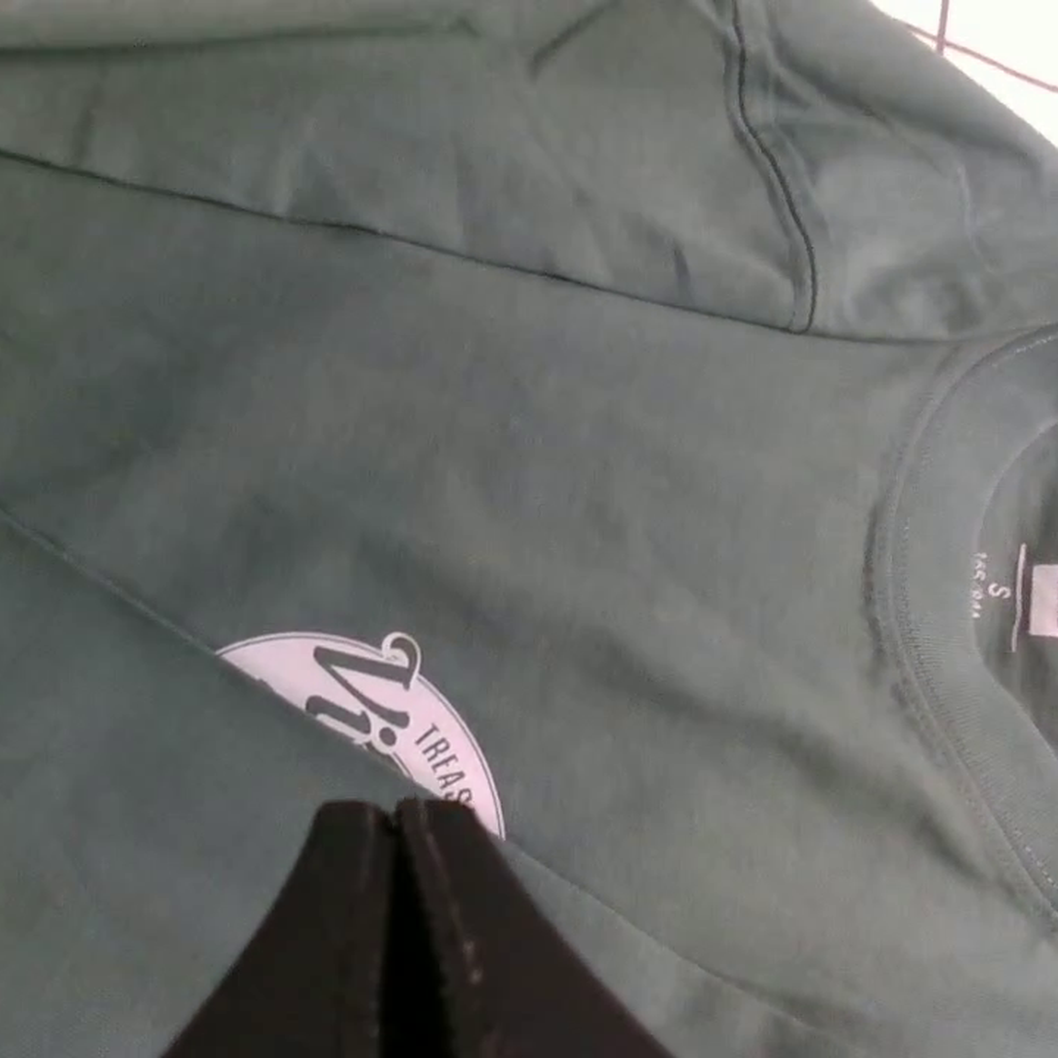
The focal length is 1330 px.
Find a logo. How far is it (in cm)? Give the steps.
Location: (351, 681)
Edges: (359, 746), (420, 649)
Apparent size = sqrt((420 - 359)**2 + (746 - 649)**2) = 115 px
Actual size ~ 2.4 cm
Distance = focal length * actual size / apparent size = 1330 * 2.4 / 115 = 27.8 cm
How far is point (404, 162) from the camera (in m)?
0.325
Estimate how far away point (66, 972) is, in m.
0.243
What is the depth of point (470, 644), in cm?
28.0
